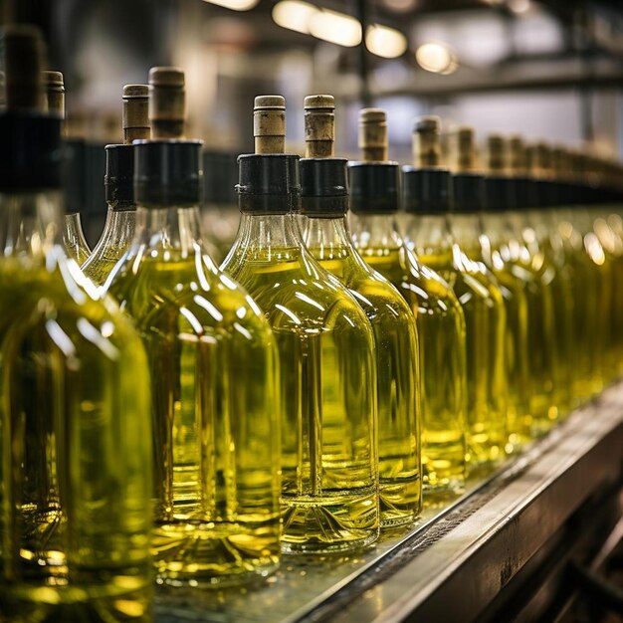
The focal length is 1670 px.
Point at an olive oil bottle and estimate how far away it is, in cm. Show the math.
Location: (200, 370)
Edge pixels: (152, 68), (232, 581)
Apparent size = sqrt((232 - 152)^2 + (581 - 68)^2) = 519 px
Real size ≈ 30.5 cm
Distance from the camera = focal length * real size / apparent size = 1670 * 30.5 / 519 = 98.1 cm
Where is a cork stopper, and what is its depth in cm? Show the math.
Location: (166, 102)
Edge pixels: (165, 67), (168, 137)
Apparent size = sqrt((168 - 165)^2 + (137 - 67)^2) = 70 px
Real size ≈ 4.0 cm
Distance from the camera = focal length * real size / apparent size = 1670 * 4.0 / 70 = 95.4 cm
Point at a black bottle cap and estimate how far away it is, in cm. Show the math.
Location: (167, 172)
Edge pixels: (134, 173), (202, 171)
Apparent size = sqrt((202 - 134)^2 + (173 - 171)^2) = 68 px
Real size ≈ 3.9 cm
Distance from the camera = focal length * real size / apparent size = 1670 * 3.9 / 68 = 95.8 cm
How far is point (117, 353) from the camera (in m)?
0.875
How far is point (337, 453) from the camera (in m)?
1.066
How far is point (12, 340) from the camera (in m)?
0.878
